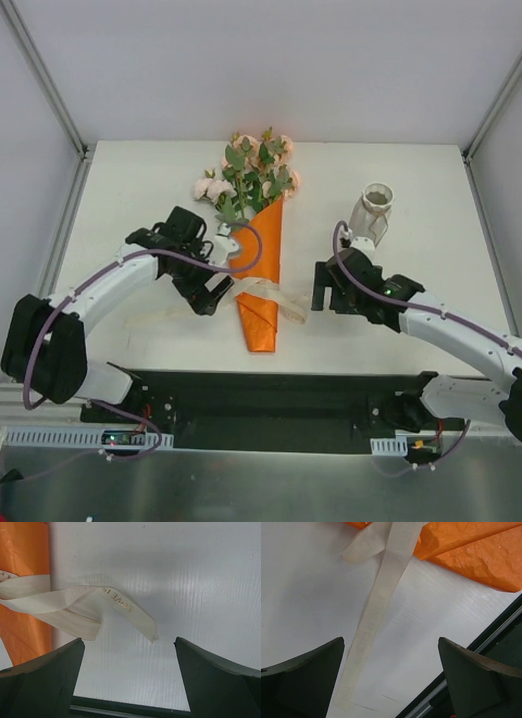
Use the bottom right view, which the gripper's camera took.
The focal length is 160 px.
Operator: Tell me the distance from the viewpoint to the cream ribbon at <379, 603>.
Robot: From where the picture was taken, the cream ribbon at <379, 603> is about 0.196 meters away.
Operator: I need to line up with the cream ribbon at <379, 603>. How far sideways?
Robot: The left/right gap between the gripper fingers and the cream ribbon at <379, 603> measures 0.015 meters left.
